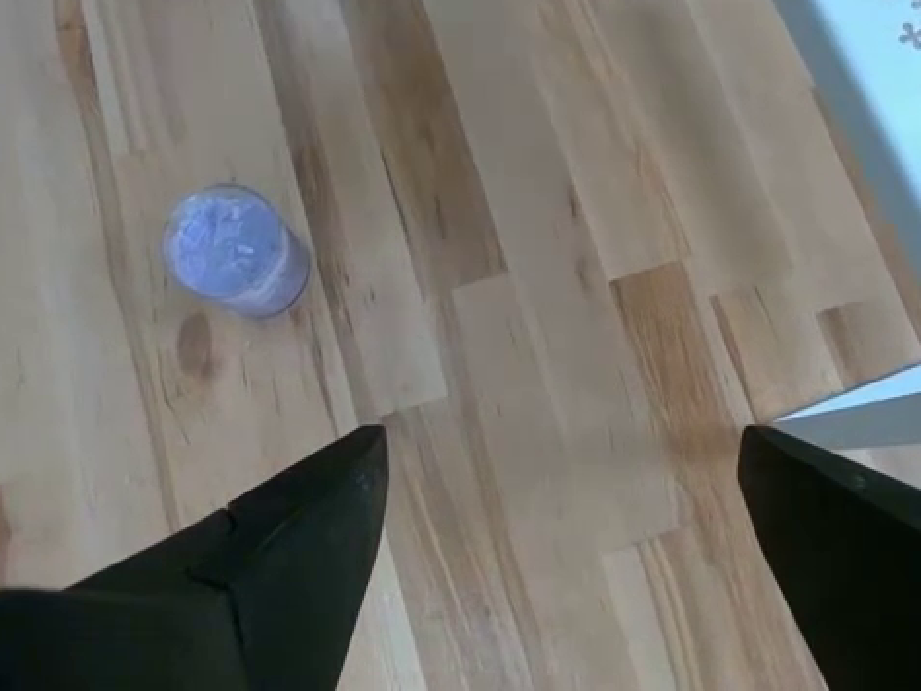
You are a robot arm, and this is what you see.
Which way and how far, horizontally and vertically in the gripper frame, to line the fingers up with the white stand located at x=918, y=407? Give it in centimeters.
Move 10.5 cm to the right and 2.5 cm down.
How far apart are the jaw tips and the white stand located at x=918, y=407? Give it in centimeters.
Close to 12.7 cm.
